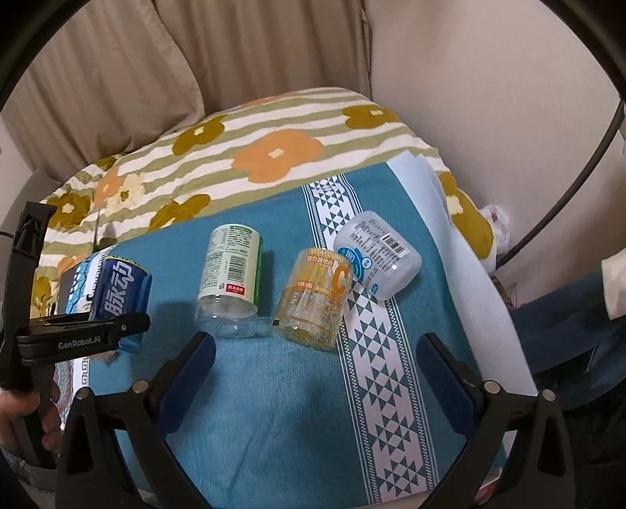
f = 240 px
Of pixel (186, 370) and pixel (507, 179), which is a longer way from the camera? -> I'd go with pixel (507, 179).
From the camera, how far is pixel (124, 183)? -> Estimated at 79.9 cm.
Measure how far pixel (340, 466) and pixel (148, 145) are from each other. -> Straight line: 141.6 cm.
